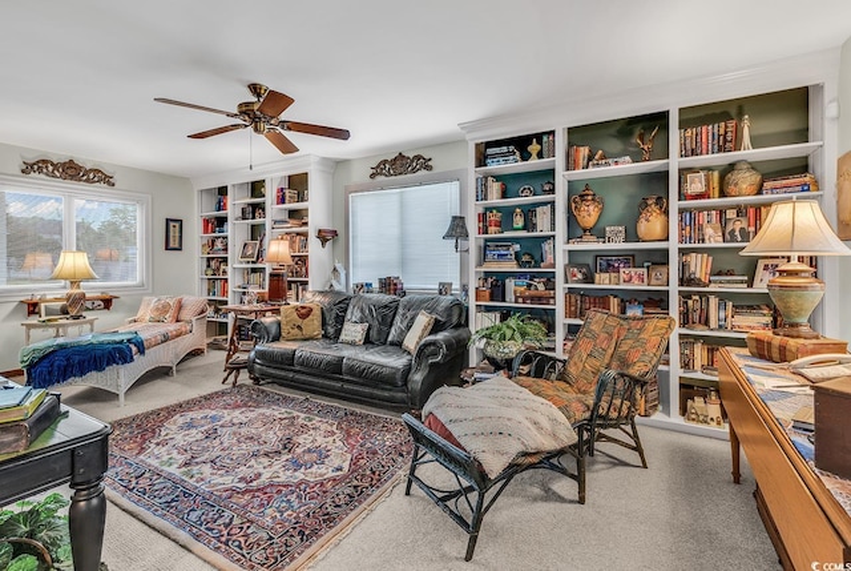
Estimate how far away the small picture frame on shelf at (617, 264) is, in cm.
349.4
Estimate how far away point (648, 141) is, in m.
3.262
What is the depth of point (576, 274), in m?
3.568
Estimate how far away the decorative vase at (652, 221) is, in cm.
318.8
